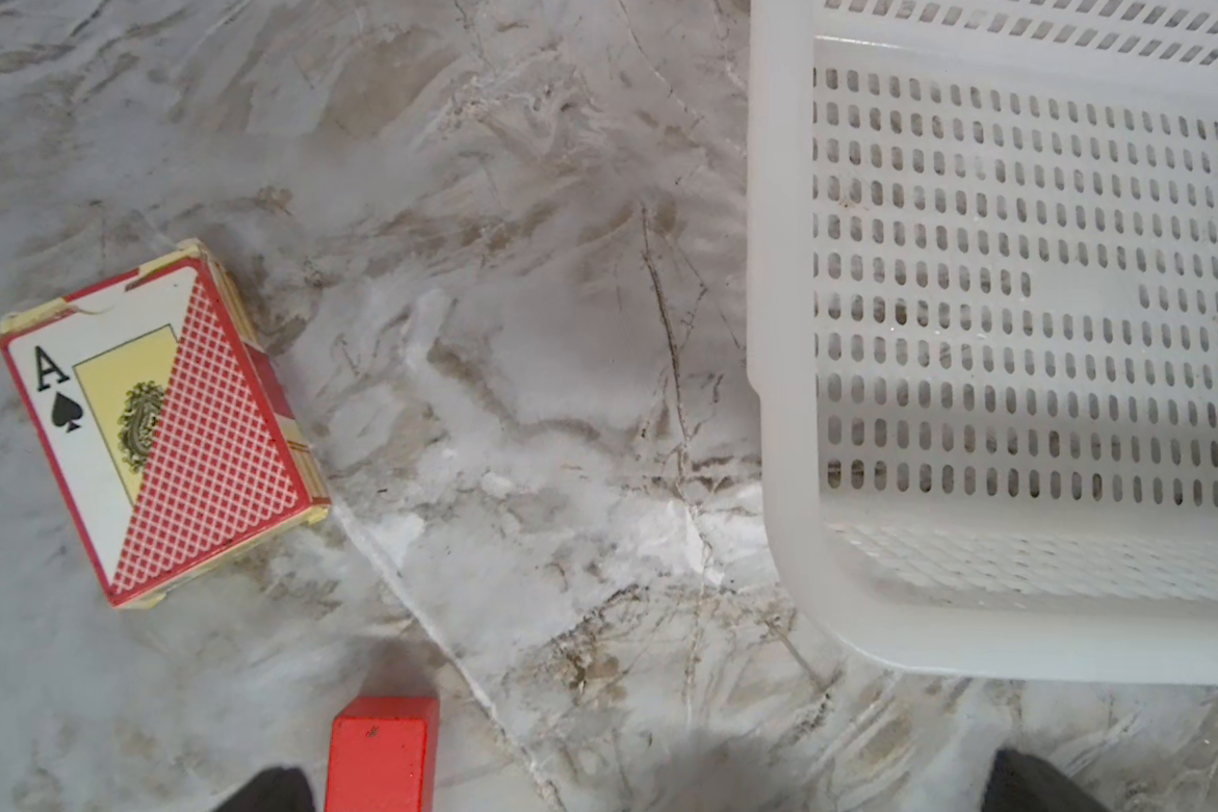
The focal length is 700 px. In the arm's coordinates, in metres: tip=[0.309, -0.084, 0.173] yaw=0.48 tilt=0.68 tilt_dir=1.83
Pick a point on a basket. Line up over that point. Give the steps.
Basket: pixel (1208, 108)
Going straight down, the gripper lands at: (575, 638)
Gap right in the image ~ 0.281 m
Gap up in the image ~ 0.212 m
Image right, in the arm's axes = (cos(yaw), sin(yaw)) = (cos(0.48), sin(0.48)) = (0.887, 0.462)
Image up, in the arm's axes = (-sin(yaw), cos(yaw)) = (-0.462, 0.887)
Move = gap right * image right + gap up * image up = 0.281 * (0.887, 0.462) + 0.212 * (-0.462, 0.887) = (0.151, 0.318) m
New position = tip + move = (0.309, -0.084) + (0.151, 0.318) = (0.460, 0.234) m
Distance to move = sqrt(0.151**2 + 0.318**2) = 0.352 m
Lined up before moving (within 0.02 m)? 0.352 >= 0.02, so no
